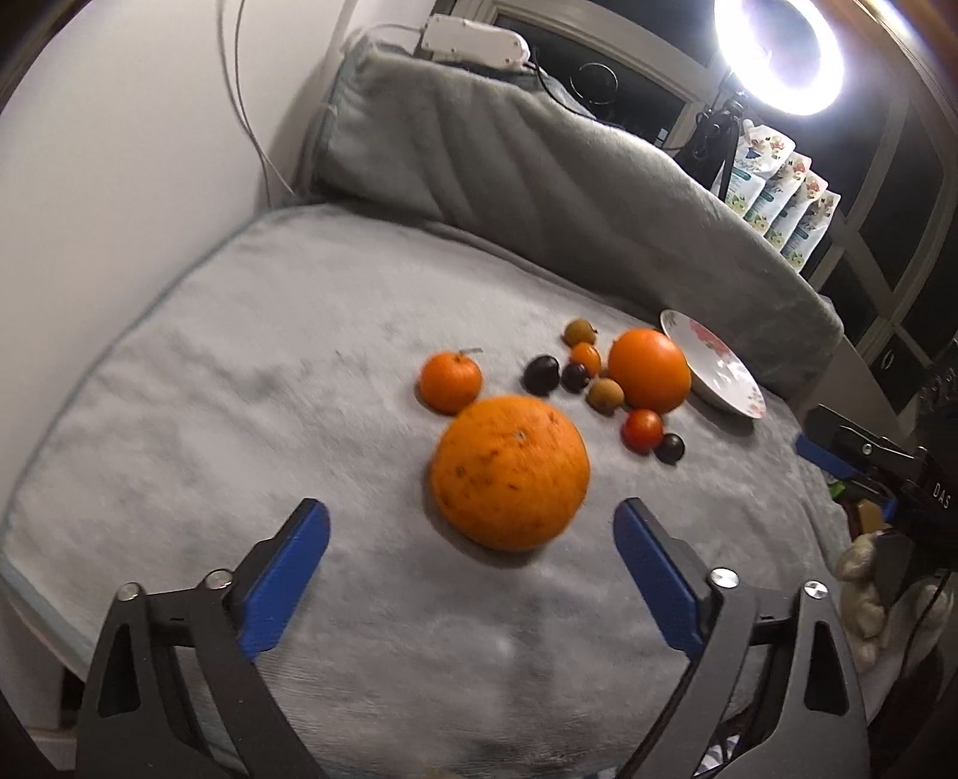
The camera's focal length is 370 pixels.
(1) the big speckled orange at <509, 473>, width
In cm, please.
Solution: Approximately 6.8 centimetres.
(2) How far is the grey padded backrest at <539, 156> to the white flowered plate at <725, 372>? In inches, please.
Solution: Approximately 13.9 inches.
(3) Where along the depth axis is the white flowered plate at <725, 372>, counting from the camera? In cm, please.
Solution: Approximately 40.5 centimetres.
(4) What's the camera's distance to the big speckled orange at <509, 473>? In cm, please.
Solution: Approximately 14.1 centimetres.
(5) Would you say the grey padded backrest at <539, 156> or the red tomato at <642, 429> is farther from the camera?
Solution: The grey padded backrest.
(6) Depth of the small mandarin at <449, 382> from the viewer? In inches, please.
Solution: Approximately 8.0 inches.
